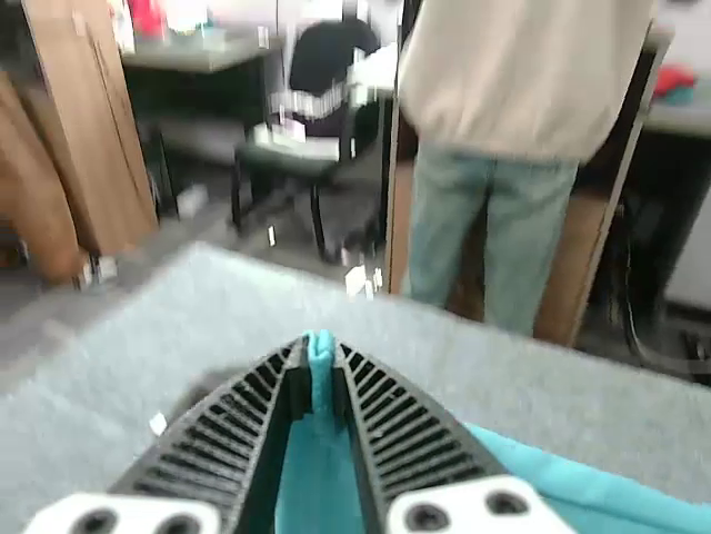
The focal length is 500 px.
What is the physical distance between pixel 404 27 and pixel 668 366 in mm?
1364

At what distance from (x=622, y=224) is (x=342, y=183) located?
1.306m

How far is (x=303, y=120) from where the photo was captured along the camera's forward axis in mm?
2168

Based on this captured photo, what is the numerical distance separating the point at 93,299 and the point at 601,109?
1759mm

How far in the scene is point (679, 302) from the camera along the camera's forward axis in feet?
5.822

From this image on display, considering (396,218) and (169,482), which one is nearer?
(169,482)

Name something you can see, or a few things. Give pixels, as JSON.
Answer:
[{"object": "teal shirt", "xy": [317, 468]}]

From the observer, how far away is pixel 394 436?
93 mm

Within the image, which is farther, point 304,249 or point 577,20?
point 304,249

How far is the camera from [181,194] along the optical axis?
2580 millimetres

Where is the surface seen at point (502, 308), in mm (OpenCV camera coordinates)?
(368, 106, 1176)

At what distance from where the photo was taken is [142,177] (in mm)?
2218

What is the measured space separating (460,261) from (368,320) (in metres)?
0.654

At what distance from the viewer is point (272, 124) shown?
2254mm

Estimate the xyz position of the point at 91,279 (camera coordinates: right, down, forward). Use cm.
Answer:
(-99.5, 6.7, 200.5)

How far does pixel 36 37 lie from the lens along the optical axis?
1.646 meters

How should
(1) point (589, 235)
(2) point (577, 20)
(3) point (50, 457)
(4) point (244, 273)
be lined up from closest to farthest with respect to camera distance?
1. (3) point (50, 457)
2. (4) point (244, 273)
3. (2) point (577, 20)
4. (1) point (589, 235)

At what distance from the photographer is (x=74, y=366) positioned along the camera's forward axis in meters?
0.564
